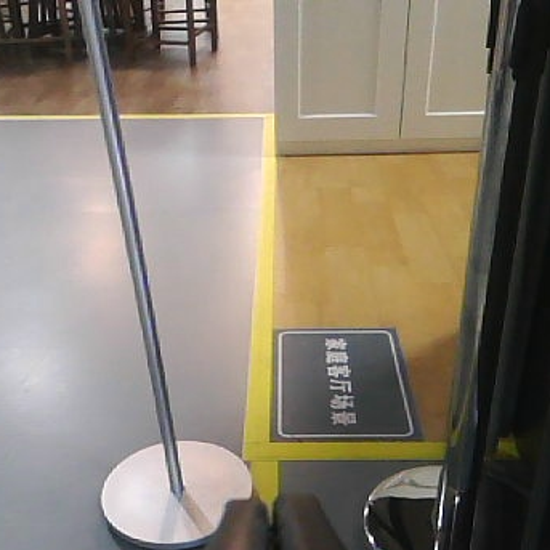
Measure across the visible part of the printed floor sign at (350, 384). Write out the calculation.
Real size ≈ 29.0 cm
Opposite edges: (276, 384), (406, 384)
Size in pixels = 406 − 276 = 130 px
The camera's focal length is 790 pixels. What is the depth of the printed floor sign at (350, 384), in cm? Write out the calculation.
Distance from the camera = focal length × real size / size in pixels = 790 × 29.0 / 130 = 176.2 cm
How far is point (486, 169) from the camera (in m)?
1.020
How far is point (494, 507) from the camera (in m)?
1.379
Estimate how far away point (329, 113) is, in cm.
309.5
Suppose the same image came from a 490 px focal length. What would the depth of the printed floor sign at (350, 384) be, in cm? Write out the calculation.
Distance from the camera = focal length × real size / size in pixels = 490 × 29.0 / 130 = 109.3 cm
